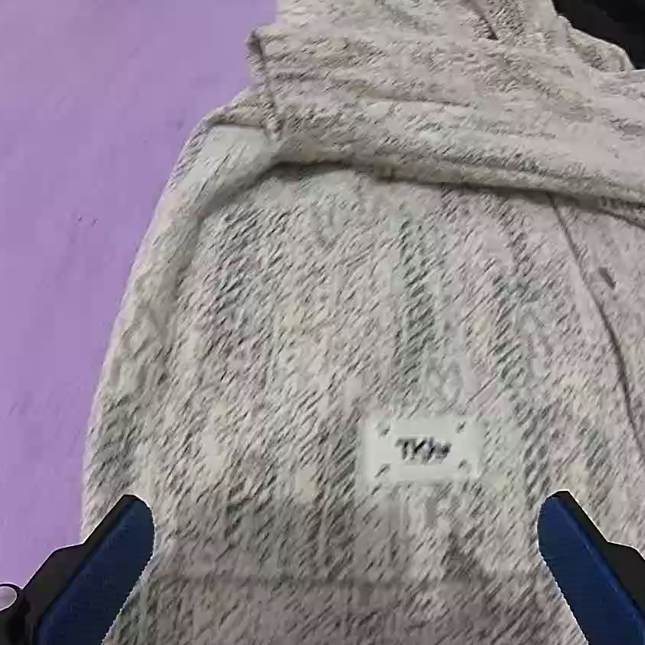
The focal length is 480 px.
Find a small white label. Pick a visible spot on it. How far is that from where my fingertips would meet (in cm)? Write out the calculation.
Where the fingertips would meet: pixel (346, 504), depth ≈ 13.1 cm
Small white label: pixel (423, 448), depth ≈ 20.7 cm
Ahead = object depth − fingertip depth = 20.7 − 13.1 = 7.6 cm
Right of the fingertips ≈ 3.4 cm
Down from the fingertips ≈ -0.5 cm
Total distance = √(ahead² + right² + down²) = √(7.6² + 3.4² + (-0.5)²) = 8.3 cm
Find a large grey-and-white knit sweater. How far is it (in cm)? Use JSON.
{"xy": [445, 208], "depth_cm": 27.0}
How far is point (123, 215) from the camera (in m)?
0.242
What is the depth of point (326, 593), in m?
0.181
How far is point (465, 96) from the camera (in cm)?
29.6
